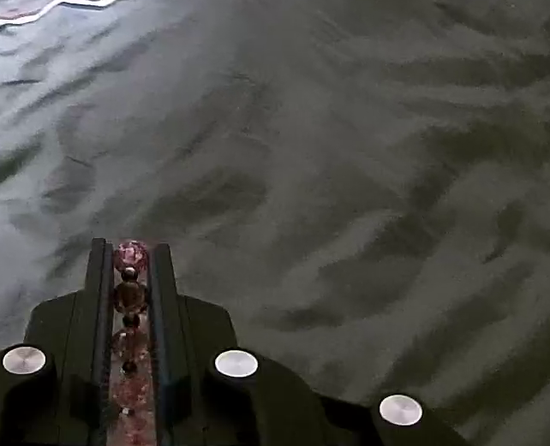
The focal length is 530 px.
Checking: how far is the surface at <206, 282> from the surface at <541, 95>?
Approx. 257 mm
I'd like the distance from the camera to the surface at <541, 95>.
Approx. 330 mm
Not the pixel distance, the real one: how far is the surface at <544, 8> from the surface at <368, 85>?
Approx. 181 mm
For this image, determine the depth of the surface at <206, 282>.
Approx. 274 mm
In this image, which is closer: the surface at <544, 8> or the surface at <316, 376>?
The surface at <316, 376>
